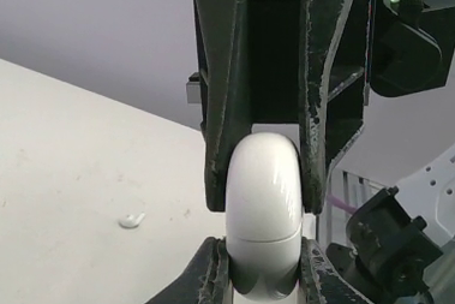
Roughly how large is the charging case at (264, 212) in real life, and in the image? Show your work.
Actual size ≈ 4.6 cm
Edge pixels: (264, 132), (264, 299)
Apparent size = 299 − 132 = 167 px
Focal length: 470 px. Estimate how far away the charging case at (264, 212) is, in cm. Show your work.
Depth = focal length × actual size / apparent size = 470 × 4.6 / 167 = 12.9 cm
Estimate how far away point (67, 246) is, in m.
0.471
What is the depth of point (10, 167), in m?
0.531
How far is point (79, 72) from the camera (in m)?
0.749
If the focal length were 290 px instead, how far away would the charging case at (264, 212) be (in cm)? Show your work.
Depth = focal length × actual size / apparent size = 290 × 4.6 / 167 = 8.0 cm
